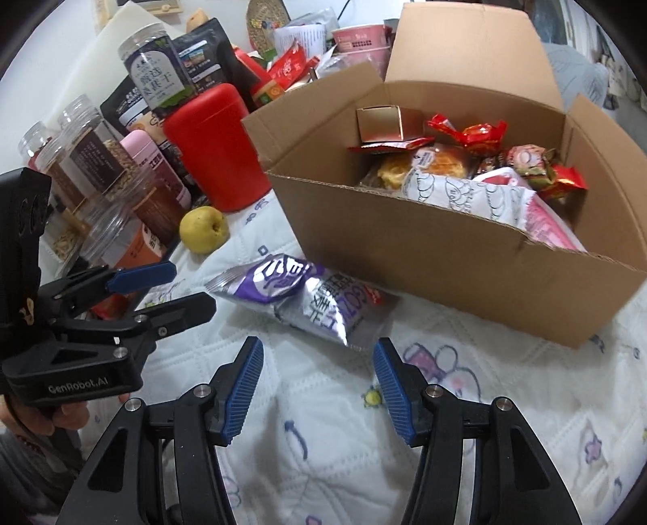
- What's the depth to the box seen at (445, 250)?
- 4.2in
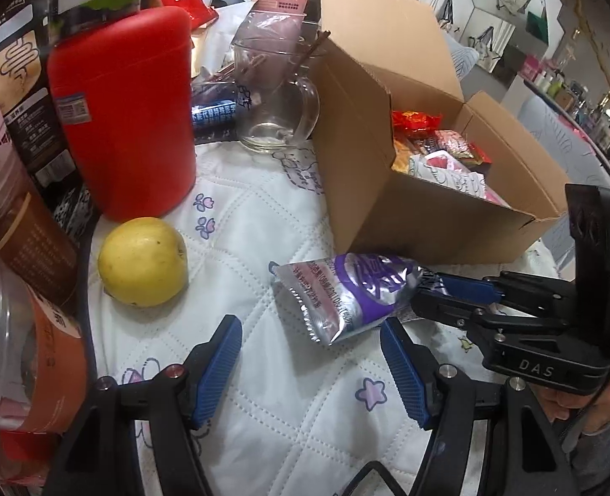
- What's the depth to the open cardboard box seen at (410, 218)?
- 5.7in
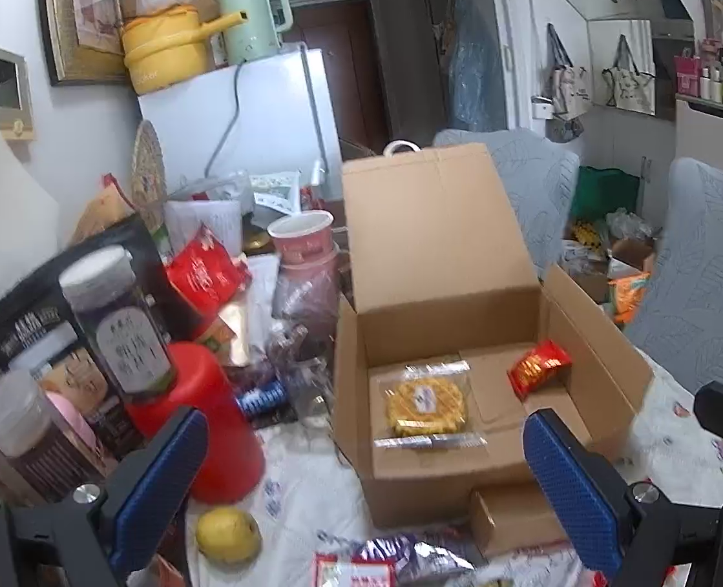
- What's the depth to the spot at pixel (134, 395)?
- 10.6in
